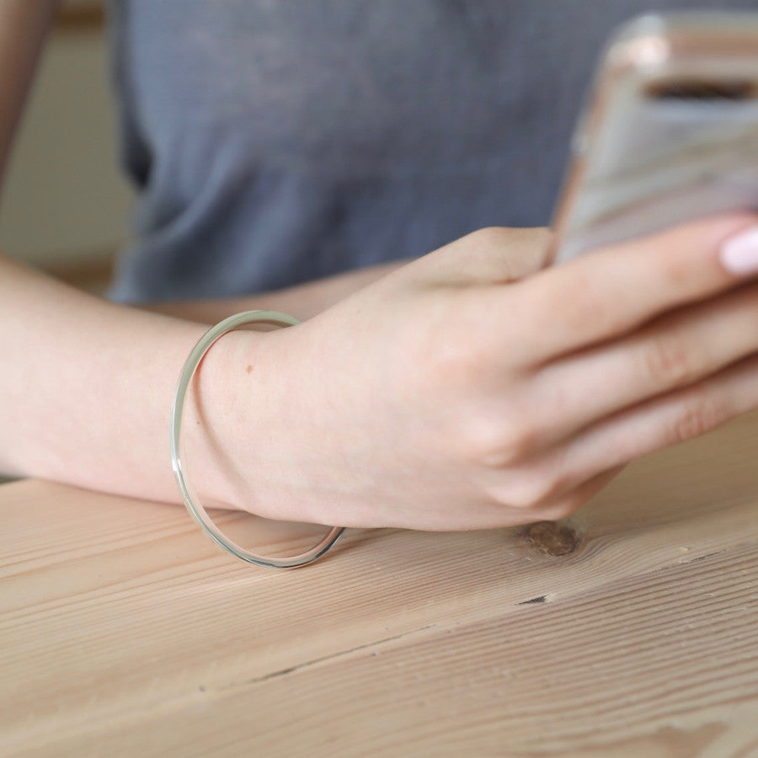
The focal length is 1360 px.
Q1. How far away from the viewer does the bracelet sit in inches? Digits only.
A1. 14.2

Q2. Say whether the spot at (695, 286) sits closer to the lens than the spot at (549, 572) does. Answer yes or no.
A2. yes

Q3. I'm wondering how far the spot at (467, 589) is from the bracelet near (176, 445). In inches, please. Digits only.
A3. 3.4

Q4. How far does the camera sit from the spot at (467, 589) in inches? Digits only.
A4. 13.7

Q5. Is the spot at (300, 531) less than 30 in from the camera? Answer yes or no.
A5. yes

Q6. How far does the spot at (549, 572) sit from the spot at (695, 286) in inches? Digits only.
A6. 3.9

